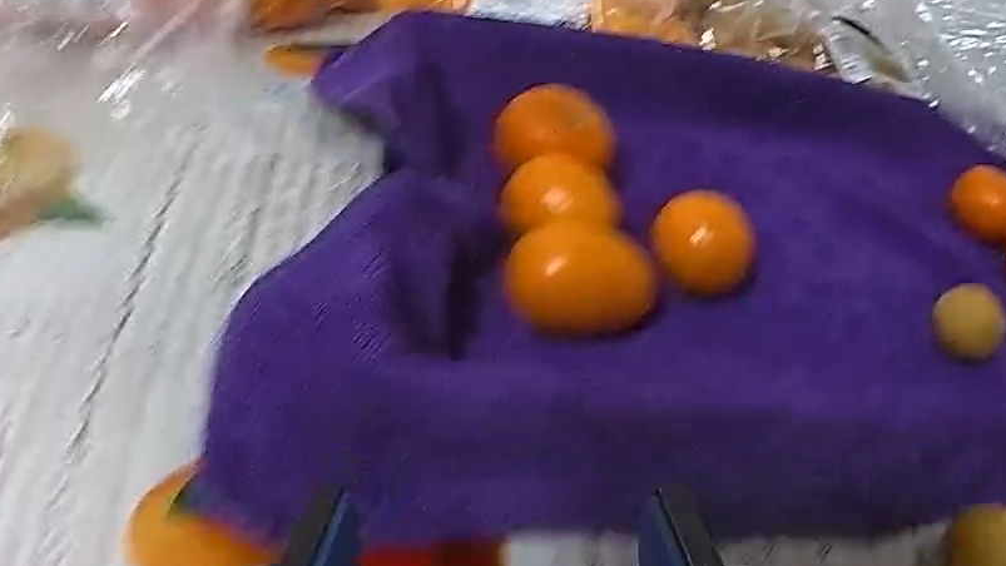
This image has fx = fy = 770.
**Does the yellow-green fruit at x=987, y=540 need to move down or up in the image so that it reaches the purple towel at x=807, y=400?**
up

**Vertically in the image, from the orange at x=570, y=274 to the purple towel at x=807, y=400: up or down?**
down

**Which direction in the image, down or up, should the tan round fruit at x=966, y=319 be moved toward the yellow-green fruit at x=987, y=540?**
down

**Is the orange at x=570, y=274 narrow enough to fit between the fingers when they open to 1.9 cm? Yes or no?**
no

**Versus the yellow-green fruit at x=987, y=540, is the purple towel at x=807, y=400 further right or further left in the image?**
left

